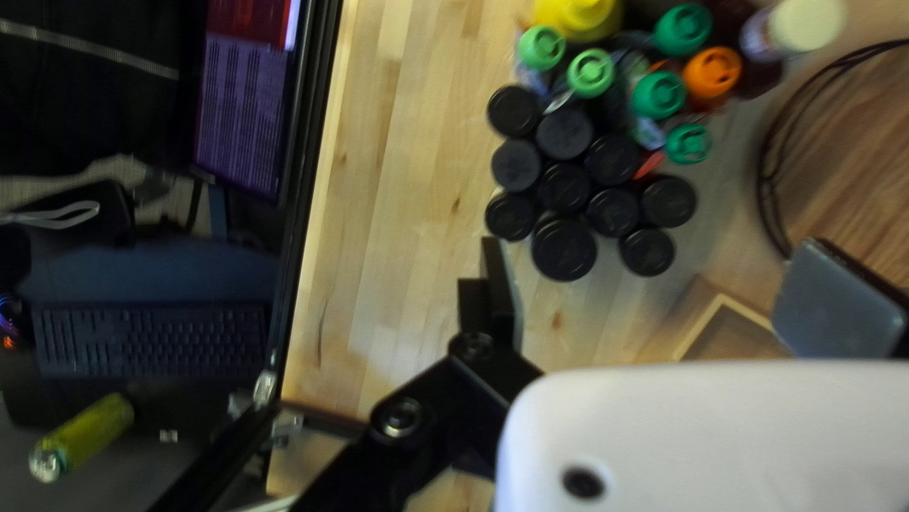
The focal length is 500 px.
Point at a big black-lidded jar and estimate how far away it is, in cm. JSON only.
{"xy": [564, 248], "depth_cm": 41.7}
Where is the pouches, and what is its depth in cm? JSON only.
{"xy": [659, 96], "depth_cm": 35.1}
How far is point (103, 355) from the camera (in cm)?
89.5
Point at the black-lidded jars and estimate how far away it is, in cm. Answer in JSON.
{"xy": [565, 188], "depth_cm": 42.2}
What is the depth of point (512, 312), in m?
0.124
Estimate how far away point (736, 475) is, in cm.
6.8
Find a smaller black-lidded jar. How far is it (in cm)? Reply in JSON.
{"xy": [647, 251], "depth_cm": 42.5}
